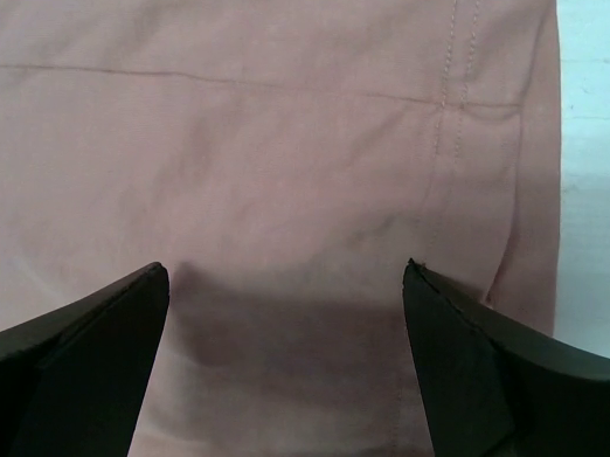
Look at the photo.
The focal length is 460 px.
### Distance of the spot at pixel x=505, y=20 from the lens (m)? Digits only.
0.141

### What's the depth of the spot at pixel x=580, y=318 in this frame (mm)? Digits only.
142

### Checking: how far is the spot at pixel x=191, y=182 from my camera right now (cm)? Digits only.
16.8

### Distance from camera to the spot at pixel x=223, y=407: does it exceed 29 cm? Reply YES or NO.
NO.

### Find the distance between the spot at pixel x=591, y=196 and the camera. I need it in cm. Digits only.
13.9

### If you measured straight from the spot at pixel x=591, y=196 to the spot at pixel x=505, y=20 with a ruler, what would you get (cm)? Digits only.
6.1

